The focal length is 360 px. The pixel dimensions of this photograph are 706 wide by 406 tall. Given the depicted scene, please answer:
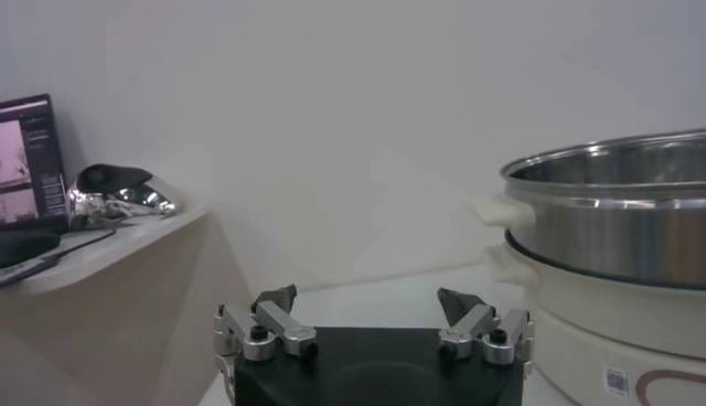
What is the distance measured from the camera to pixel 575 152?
1.530 ft

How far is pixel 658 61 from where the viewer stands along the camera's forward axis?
0.62m

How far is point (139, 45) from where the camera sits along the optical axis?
68.7 centimetres

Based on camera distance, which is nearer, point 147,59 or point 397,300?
point 397,300

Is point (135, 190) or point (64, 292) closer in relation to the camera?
point (135, 190)

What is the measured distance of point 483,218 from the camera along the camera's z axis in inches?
13.91

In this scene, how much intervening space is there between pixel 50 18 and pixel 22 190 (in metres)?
0.34

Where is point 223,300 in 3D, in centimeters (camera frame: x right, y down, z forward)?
(-27.8, 20.3, 76.7)

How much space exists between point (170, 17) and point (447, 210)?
25.11 inches

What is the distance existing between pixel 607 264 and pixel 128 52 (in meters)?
0.83

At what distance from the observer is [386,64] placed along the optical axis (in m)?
0.66

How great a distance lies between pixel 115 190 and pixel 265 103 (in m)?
0.31

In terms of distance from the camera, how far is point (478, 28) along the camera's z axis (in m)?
0.64

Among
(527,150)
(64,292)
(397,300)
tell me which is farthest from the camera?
(64,292)

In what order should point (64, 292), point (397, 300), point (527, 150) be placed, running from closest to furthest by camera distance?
point (397, 300) → point (527, 150) → point (64, 292)

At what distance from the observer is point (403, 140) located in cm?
68.4

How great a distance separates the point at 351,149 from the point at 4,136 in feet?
2.21

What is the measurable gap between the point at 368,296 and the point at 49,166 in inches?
26.10

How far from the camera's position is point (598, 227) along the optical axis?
0.28 meters

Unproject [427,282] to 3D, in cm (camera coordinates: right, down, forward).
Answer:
(13.3, 14.3, 66.1)

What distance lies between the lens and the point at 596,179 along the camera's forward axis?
46.5 centimetres

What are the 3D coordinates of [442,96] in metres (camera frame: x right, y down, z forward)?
(0.162, -0.198, 0.666)
